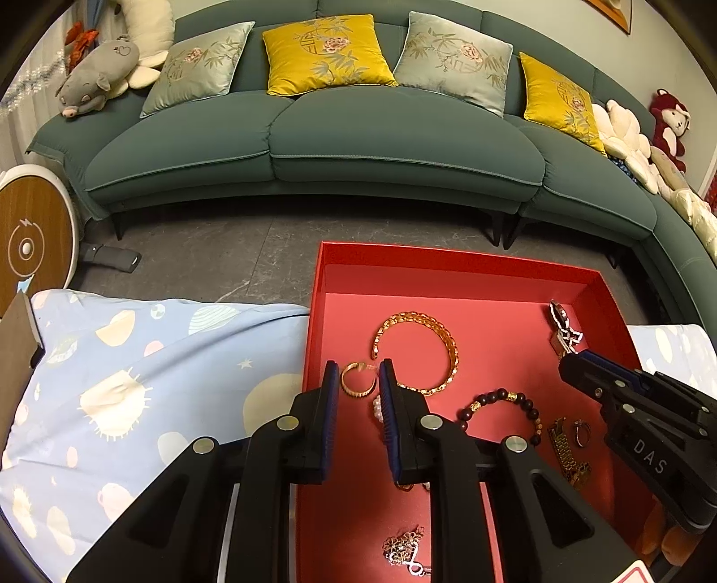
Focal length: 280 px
z offset the spot at pixel 440,127 from the red tray at 448,265 ... 364 mm
the green sofa at 359,144 / the light blue patterned cloth at 135,386 distance ... 577 mm
sensor-to-green sofa at 359,144 distance ... 530 mm
which farther the spot at pixel 583,247 or the spot at pixel 454,306 ... the spot at pixel 583,247
